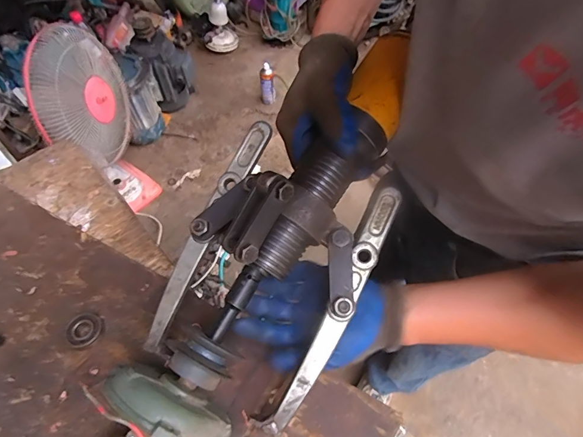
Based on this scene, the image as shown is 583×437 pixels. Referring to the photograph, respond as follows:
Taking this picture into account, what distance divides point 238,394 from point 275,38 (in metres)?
1.963

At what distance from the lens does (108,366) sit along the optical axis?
408mm

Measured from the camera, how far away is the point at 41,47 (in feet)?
3.459

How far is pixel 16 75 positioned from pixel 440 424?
201.1 cm

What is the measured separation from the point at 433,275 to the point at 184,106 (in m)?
1.543

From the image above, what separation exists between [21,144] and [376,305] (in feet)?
5.770

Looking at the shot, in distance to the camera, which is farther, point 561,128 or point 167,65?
point 167,65

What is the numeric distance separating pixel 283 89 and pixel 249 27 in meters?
0.535

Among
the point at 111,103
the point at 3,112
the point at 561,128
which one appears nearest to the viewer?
the point at 561,128

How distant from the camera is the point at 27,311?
0.447 metres

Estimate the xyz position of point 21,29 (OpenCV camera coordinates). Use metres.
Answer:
(-1.175, -0.818, 1.750)

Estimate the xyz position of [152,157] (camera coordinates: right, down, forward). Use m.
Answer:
(-0.588, -0.254, 1.662)

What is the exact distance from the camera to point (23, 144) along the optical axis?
162.9cm

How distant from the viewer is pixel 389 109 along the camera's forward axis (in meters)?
0.373

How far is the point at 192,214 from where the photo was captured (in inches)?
57.74

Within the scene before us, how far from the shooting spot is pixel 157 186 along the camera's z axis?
1542mm

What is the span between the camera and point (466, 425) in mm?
1113

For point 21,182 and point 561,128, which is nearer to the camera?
point 561,128

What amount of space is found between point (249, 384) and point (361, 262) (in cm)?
17.8

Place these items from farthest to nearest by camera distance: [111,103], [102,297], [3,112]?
[3,112]
[111,103]
[102,297]

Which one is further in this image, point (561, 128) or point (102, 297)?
point (102, 297)

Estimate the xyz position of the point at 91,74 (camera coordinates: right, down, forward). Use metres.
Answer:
(-0.593, -0.423, 1.180)

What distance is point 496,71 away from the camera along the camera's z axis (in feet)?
0.801
